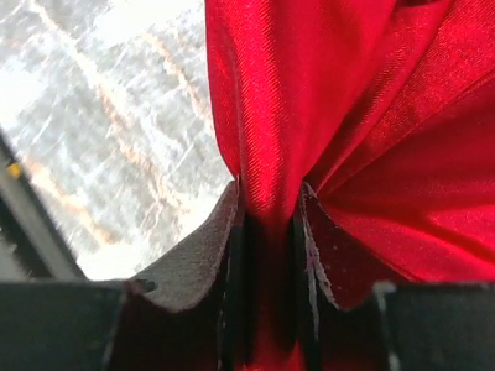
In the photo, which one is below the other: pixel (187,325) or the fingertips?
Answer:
Pixel (187,325).
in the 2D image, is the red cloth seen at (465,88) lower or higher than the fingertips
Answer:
Higher.
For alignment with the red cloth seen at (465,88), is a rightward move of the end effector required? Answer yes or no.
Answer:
Yes.
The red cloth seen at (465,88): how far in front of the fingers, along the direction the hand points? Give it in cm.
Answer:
1.5 centimetres.
